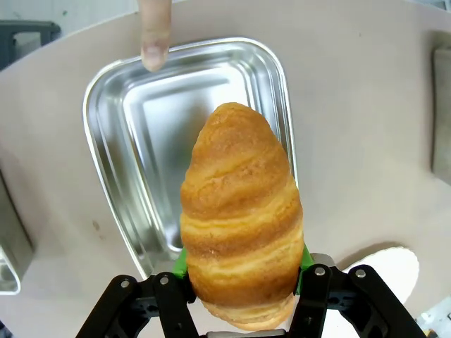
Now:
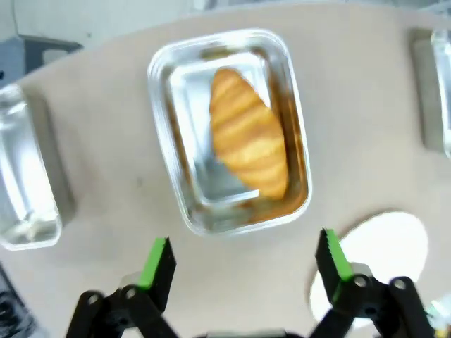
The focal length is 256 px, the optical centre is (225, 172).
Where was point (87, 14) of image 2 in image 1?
out of view
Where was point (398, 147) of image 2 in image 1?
[403, 177]
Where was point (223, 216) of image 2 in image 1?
hidden
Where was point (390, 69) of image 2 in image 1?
[407, 85]
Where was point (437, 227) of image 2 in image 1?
[431, 252]
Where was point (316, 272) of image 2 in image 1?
hidden
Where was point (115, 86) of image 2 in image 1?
[55, 112]
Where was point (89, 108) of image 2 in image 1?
[30, 139]
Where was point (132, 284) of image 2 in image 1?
on the gripper
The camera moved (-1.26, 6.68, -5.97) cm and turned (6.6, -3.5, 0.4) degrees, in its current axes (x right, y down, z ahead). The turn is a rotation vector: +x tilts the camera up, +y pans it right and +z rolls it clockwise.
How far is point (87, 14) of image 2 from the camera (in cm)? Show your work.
Same point in image 1: out of view, so can't triangulate
Depth by eye ≈ 99.7 cm
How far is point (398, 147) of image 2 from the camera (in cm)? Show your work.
Same point in image 1: (403, 177)
Lens distortion: too large to triangulate
Depth by eye ≈ 29.5 cm
